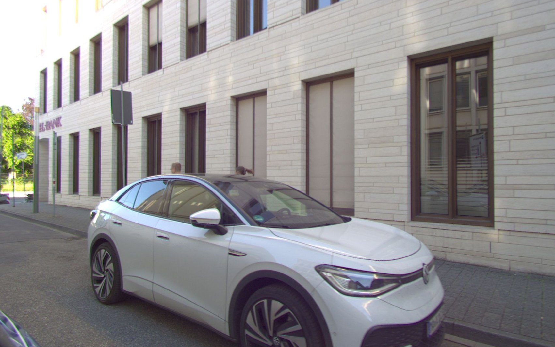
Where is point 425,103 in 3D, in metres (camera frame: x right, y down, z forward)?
(2.87, -1.32, 6.33)

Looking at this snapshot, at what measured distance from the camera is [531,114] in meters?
4.87

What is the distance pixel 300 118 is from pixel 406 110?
2.39 meters

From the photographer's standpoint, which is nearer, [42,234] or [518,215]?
[518,215]

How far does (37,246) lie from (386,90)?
840 centimetres

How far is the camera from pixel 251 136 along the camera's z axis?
887 centimetres

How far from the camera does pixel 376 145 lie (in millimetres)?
6376

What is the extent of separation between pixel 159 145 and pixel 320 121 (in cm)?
677

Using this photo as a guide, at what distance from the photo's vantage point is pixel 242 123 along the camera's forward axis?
29.6 ft

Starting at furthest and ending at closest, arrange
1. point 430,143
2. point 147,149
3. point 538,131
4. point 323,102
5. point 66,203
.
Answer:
1. point 66,203
2. point 147,149
3. point 323,102
4. point 430,143
5. point 538,131

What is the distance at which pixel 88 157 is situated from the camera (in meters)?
15.0

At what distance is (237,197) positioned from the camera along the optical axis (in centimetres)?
301

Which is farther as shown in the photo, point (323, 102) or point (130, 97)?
point (130, 97)

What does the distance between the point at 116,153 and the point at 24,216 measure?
4.23m

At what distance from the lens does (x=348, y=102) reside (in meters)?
7.01

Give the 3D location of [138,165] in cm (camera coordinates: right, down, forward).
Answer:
(-515, -31, 1212)

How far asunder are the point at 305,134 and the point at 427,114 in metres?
2.61

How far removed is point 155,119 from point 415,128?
9.13 meters

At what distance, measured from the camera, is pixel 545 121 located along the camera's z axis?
4.79 meters

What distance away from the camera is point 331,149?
23.9 feet

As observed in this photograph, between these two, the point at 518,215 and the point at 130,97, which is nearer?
the point at 518,215

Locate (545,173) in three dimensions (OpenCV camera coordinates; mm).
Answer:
(3926, 3, 4773)

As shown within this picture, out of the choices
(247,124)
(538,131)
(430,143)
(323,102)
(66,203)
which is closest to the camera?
(538,131)
